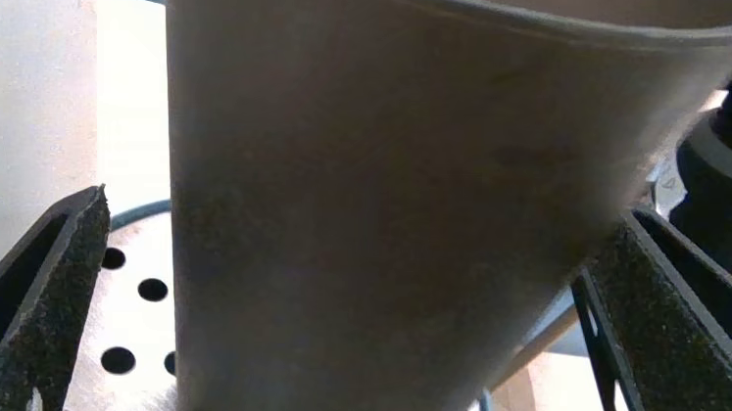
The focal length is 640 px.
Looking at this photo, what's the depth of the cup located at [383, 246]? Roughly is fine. About 82 millimetres.
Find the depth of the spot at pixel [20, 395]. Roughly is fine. About 82 millimetres.
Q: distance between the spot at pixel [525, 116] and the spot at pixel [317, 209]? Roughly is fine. About 27 millimetres.
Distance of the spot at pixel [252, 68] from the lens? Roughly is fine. About 74 millimetres.
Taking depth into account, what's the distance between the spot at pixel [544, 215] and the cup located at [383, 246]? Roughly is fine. About 20 millimetres.
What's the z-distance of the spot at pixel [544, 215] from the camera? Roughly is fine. About 82 millimetres.
